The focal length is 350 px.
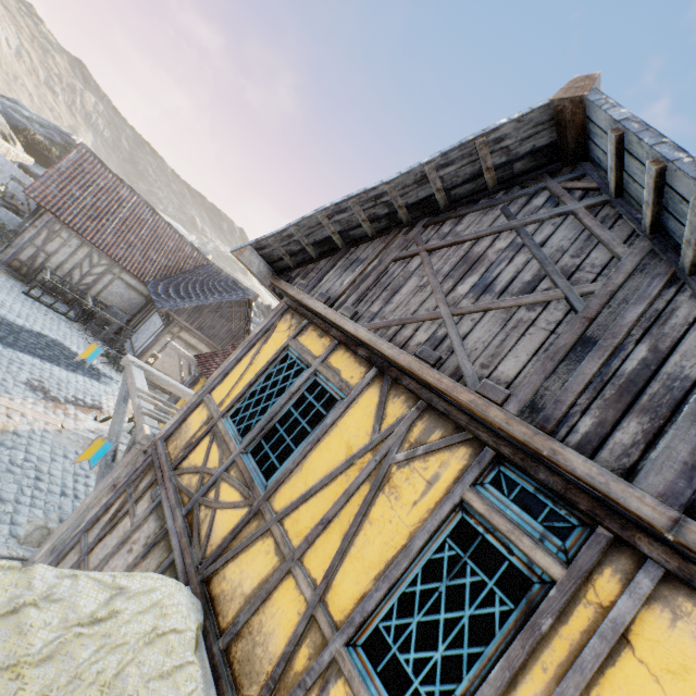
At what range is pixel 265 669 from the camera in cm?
266

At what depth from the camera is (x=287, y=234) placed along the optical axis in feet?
16.2

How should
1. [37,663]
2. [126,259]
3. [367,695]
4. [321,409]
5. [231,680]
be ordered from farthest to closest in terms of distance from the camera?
1. [126,259]
2. [321,409]
3. [231,680]
4. [367,695]
5. [37,663]

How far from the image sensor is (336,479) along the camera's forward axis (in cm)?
327

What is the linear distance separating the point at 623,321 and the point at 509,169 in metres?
2.23

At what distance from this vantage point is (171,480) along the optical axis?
4.45m

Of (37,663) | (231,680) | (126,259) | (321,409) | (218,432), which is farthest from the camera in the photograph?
(126,259)

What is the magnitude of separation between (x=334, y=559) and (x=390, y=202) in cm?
388

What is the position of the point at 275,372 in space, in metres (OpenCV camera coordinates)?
(-0.97, 0.33, 4.66)

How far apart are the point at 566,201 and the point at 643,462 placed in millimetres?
2473

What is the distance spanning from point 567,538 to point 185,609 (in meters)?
3.03

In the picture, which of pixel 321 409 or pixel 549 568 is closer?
pixel 549 568

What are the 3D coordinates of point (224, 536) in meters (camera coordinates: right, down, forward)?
(-1.27, 1.94, 3.57)

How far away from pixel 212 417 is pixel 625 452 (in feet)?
14.7

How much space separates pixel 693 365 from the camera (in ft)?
6.97

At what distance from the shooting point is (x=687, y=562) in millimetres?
1839

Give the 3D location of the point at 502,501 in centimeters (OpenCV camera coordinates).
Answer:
(110, 109, 247)

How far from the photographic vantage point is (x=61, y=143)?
30.2 meters

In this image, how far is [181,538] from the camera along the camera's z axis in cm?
380

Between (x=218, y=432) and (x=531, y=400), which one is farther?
(x=218, y=432)

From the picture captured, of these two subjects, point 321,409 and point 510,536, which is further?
point 321,409

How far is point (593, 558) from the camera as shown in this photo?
2.04 metres

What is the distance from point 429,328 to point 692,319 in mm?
1826
